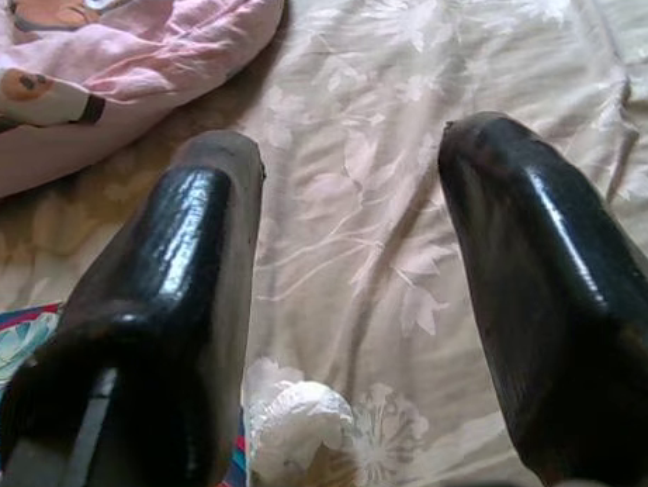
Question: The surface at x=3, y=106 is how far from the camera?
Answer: Approximately 13.9 inches.

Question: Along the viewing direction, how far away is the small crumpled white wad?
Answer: Approximately 10.9 inches.

